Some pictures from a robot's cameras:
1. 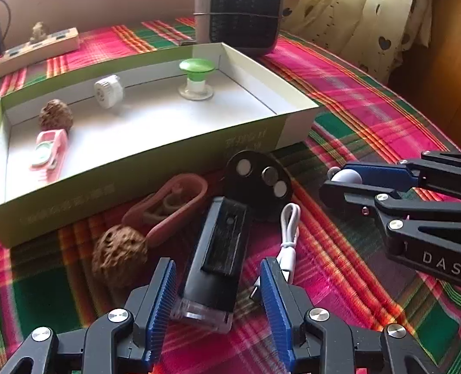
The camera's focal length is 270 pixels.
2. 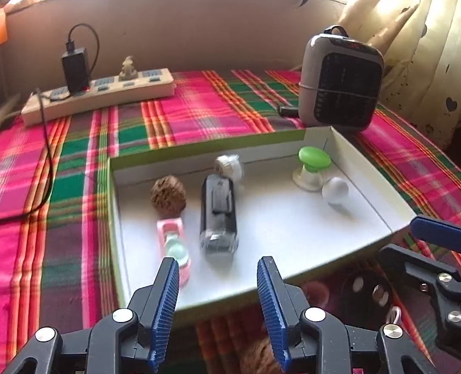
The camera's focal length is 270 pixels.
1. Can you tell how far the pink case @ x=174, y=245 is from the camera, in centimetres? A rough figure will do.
17
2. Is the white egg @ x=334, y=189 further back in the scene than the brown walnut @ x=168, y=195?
Yes.
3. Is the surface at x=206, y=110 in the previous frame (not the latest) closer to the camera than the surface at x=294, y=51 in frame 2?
Yes.
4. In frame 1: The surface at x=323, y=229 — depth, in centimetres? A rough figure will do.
16
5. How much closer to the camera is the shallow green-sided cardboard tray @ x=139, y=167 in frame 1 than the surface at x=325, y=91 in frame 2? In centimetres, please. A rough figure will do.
17
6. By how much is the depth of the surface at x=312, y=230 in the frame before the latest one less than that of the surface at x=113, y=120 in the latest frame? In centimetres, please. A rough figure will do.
17
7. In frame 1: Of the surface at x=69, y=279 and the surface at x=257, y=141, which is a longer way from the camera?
surface at x=257, y=141
